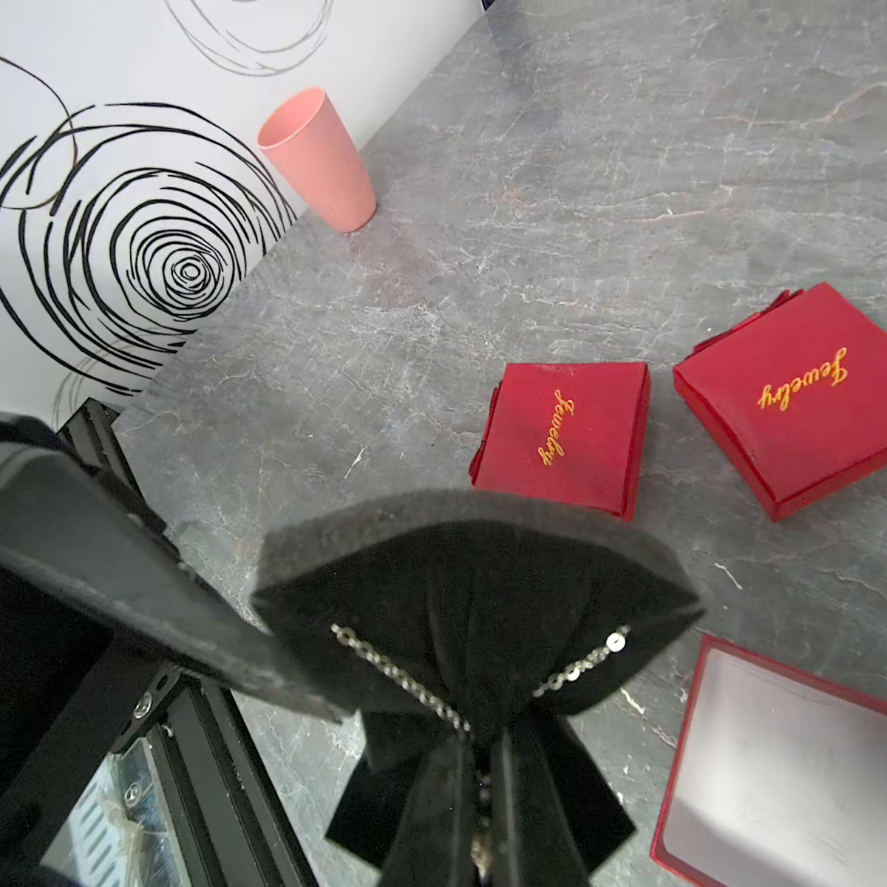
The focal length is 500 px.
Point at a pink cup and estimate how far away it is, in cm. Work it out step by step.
Position in the image: (321, 153)
Edge pixels: (289, 183), (355, 146)
Span in pixels = √((355 − 289)² + (183 − 146)²) = 76 px
Real span ≈ 7.1 cm
Depth = focal length × real span / span in pixels = 500 × 7.1 / 76 = 46.7 cm
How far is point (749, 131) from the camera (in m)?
0.365
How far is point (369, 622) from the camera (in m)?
0.079
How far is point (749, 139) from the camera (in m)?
0.361
